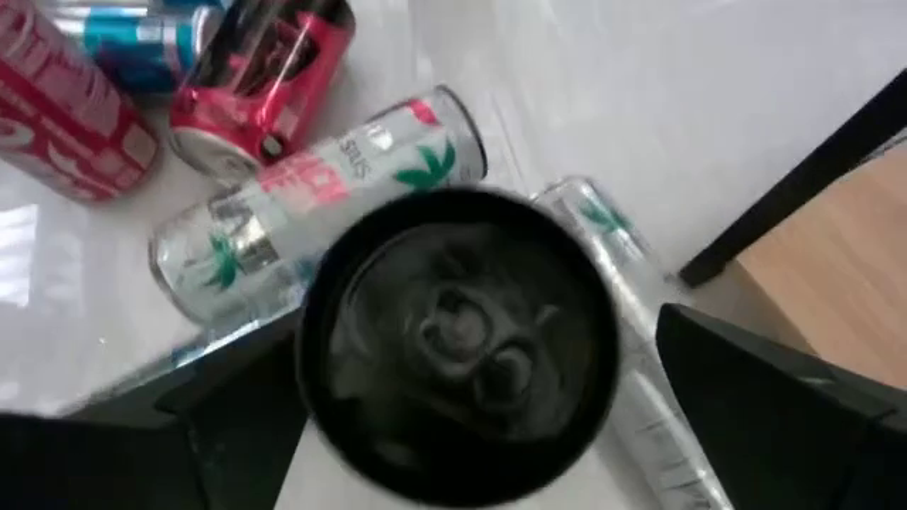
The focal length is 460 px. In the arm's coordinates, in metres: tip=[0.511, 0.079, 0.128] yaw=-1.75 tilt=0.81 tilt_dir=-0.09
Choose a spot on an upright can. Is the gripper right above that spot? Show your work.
Upright can: at (457, 333)
Going straight down, the gripper lands at: (495, 333)
Offset right in the image ≈ -0.007 m
Offset up in the image ≈ -0.005 m
Image right, in the arm's axes = (cos(yaw), sin(yaw)) = (cos(-1.75), sin(-1.75)) = (-0.178, -0.984)
Image up, in the arm's axes = (-sin(yaw), cos(yaw)) = (0.984, -0.178)
Move = offset right × image right + offset up × image up = -0.007 × (-0.178, -0.984) + (-0.005) × (0.984, -0.178) = (-0.004, 0.008) m
New position = tip + move = (0.511, 0.079) + (-0.004, 0.008) = (0.507, 0.087) m
Length of the move = √((-0.004)² + 0.008²) = 0.009 m
Lined up (within 0.02 m)? 0.009 < 0.02, so yes
